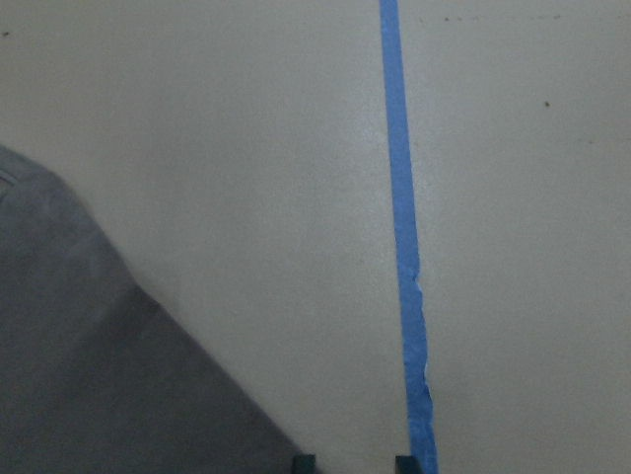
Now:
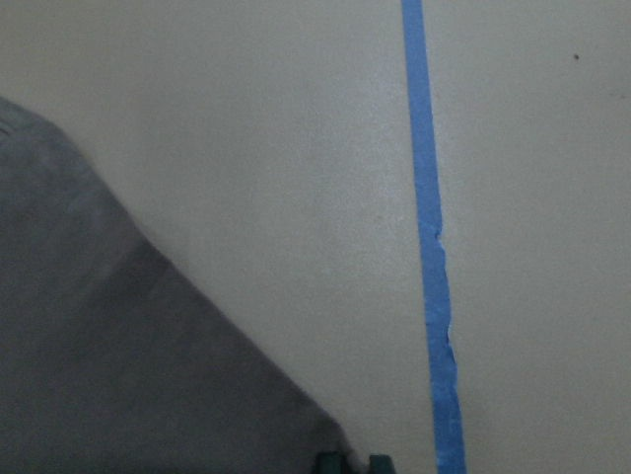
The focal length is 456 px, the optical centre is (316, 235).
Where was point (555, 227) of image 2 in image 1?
[525, 269]
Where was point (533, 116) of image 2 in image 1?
[506, 161]
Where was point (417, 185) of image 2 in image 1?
[396, 229]
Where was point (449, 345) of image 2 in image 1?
[425, 383]
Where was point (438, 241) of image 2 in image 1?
[415, 283]
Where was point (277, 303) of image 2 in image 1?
[265, 344]
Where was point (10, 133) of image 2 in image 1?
[14, 182]
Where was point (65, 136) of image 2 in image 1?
[66, 184]
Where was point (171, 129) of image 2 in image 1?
[165, 177]
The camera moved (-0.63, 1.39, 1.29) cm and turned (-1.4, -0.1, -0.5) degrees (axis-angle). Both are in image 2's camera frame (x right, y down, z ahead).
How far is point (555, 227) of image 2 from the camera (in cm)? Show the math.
Same point in image 1: (525, 269)
Lens distortion: small
With the camera's turn undone = (525, 269) rotated by (1.4, 0.1, 0.5) degrees = (525, 260)
Disparity in y = 260 - 227 = 33 px
Pixels from centre = 260 - 235 = 25 px
Depth = (focal length · move down - pixels from centre · move ahead) / disparity = (456 · 1.39 - 25 · 1.29) / 33 = (633.84 - 32.25) / 33 = 601.59 / 33 = 18.2 cm
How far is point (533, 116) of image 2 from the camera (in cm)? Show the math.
Same point in image 1: (506, 161)
Lens distortion: small
With the camera's turn undone = (506, 161) rotated by (1.4, 0.1, 0.5) degrees = (508, 151)
Disparity in y = 151 - 116 = 35 px
Pixels from centre = 151 - 235 = -84 px
Depth = (focal length · move down - pixels from centre · move ahead) / disparity = (456 · 1.39 - (-84) · 1.29) / 35 = (633.84 - (-108.36)) / 35 = 742.2 / 35 = 21.2 cm
